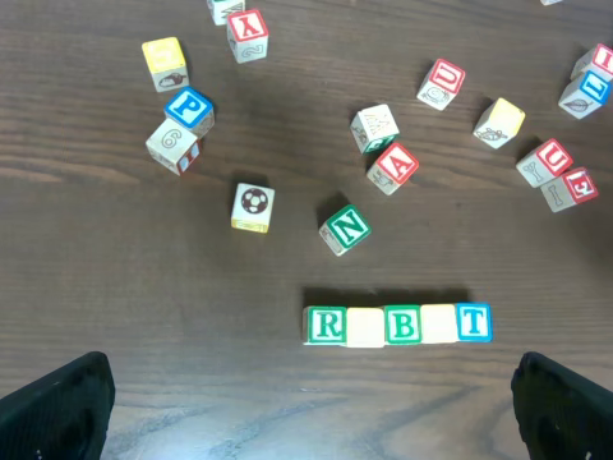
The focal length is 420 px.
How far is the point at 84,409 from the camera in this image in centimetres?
8.6

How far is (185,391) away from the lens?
0.317 m

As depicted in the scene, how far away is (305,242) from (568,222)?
265mm

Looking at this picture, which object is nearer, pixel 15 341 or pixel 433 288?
pixel 15 341

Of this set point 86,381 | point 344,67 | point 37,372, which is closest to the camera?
point 86,381

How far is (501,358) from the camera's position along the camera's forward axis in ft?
1.188

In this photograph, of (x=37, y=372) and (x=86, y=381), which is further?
(x=37, y=372)

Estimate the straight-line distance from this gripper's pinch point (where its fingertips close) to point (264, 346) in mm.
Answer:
248

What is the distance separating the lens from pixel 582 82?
1.354ft

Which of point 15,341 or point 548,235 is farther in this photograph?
point 548,235

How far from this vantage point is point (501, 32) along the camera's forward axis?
45.3 cm

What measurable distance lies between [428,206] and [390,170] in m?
0.060

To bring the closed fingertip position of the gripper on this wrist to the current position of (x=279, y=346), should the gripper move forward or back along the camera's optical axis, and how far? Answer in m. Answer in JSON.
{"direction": "forward", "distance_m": 0.240}

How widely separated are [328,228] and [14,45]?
32.0 centimetres

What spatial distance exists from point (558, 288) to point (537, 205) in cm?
8.2

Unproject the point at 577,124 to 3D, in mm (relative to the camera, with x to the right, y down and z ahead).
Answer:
(290, -113, 438)

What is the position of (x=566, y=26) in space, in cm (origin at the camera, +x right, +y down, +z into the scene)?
(29.9, -23.4, 47.0)

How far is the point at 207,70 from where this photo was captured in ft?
1.265

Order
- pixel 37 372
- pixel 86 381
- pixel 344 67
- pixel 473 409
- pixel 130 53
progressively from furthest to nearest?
pixel 344 67 > pixel 130 53 > pixel 473 409 > pixel 37 372 > pixel 86 381

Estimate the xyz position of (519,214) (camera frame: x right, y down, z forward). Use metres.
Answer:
(0.206, -0.016, 0.400)

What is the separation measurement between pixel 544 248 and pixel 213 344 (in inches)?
12.51

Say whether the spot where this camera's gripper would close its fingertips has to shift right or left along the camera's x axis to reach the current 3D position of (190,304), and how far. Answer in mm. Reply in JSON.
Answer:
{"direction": "left", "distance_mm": 92}

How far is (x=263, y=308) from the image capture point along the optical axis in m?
0.341

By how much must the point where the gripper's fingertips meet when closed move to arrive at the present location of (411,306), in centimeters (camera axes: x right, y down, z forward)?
(8.4, 2.7, 23.5)

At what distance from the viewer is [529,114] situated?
430 mm

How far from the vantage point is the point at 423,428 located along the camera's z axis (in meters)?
0.337

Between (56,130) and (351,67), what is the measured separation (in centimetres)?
27.5
